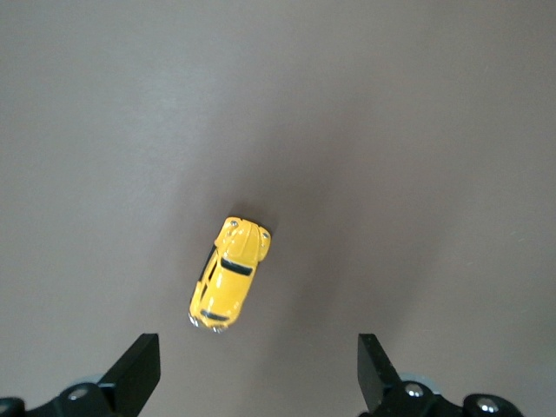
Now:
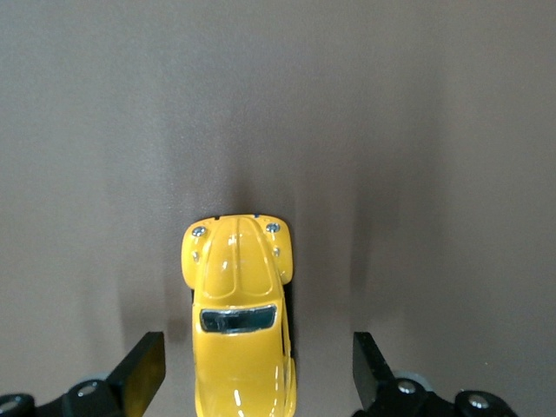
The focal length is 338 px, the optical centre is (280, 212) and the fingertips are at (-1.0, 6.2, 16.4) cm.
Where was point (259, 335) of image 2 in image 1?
[242, 277]
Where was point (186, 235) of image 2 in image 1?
[226, 222]
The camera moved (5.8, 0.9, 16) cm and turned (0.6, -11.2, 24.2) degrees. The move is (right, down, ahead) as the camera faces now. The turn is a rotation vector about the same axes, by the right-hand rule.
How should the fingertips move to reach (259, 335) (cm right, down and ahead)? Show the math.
Same point in image 1: (242, 277)
Lens distortion: small
With the camera's turn undone = (242, 277) rotated by (-0.6, 11.2, -24.2) degrees = (337, 277)
Parallax in x = 337 − 259 = 78 px
Pixels from centre = 337 − 280 = 57 px
Depth = (focal length × move right − pixels from centre × move ahead) / parallax = (338 × 5.8 − 57 × 16) / 78 = (1960.4 − 912) / 78 = 1048.4 / 78 = 13.4 cm
Right of the camera = (x − centre x) × depth / focal length = (259 − 280) × 13.4 / 338 = -0.8 cm
Down from the camera = (y − centre y) × depth / focal length = (335 − 212) × 13.4 / 338 = 4.9 cm
Offset = (right, down, depth) − fingertips = (-0.8, 4.9, 13.4) − (-1.0, 6.2, 16.4) = (0.2, -1.3, -3.0) cm
Between the fingers? maybe
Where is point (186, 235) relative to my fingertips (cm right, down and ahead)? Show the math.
Same point in image 1: (226, 222)
Lens distortion: small
With the camera's turn undone = (226, 222) rotated by (-0.6, 11.2, -24.2) degrees = (300, 233)
Parallax in x = 300 − 186 = 114 px
Pixels from centre = 300 − 280 = 20 px
Depth = (focal length × move right − pixels from centre × move ahead) / parallax = (338 × 5.8 − 20 × 16) / 114 = (1960.4 − 320) / 114 = 1640.4 / 114 = 14.4 cm
Right of the camera = (x − centre x) × depth / focal length = (186 − 280) × 14.4 / 338 = -4.0 cm
Down from the camera = (y − centre y) × depth / focal length = (235 − 212) × 14.4 / 338 = 1.0 cm
Offset = (right, down, depth) − fingertips = (-4.0, 1.0, 14.4) − (-1.0, 6.2, 16.4) = (-3.0, -5.2, -2.0) cm
Between the fingers? no
